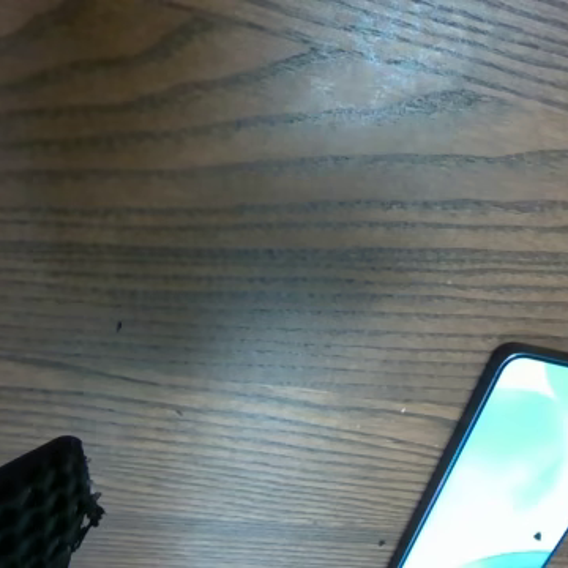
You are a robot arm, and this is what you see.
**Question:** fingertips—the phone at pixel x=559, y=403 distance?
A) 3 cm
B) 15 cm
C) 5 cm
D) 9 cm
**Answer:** B) 15 cm

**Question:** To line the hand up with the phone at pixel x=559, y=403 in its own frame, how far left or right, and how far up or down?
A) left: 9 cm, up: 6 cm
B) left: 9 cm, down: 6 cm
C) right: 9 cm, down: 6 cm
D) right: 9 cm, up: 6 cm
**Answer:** C) right: 9 cm, down: 6 cm

